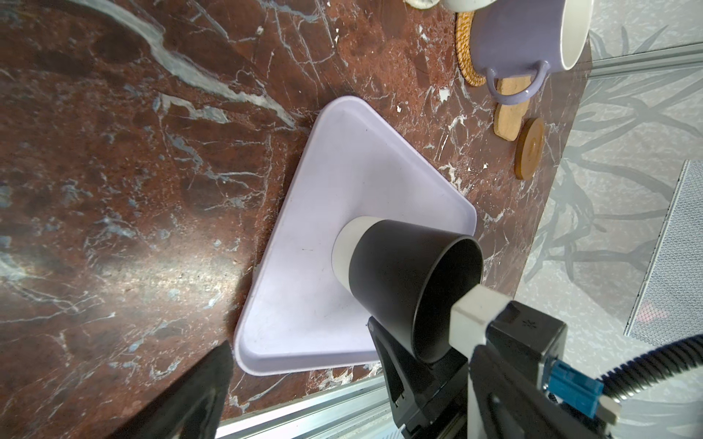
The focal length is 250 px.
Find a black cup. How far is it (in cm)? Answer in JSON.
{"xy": [416, 267], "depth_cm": 16.5}
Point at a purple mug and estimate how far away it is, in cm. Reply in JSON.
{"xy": [528, 37], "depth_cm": 23.8}
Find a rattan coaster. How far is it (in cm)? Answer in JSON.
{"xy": [465, 17], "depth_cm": 27.0}
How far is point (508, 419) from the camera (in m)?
0.08
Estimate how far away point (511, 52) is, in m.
0.26
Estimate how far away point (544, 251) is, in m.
0.70
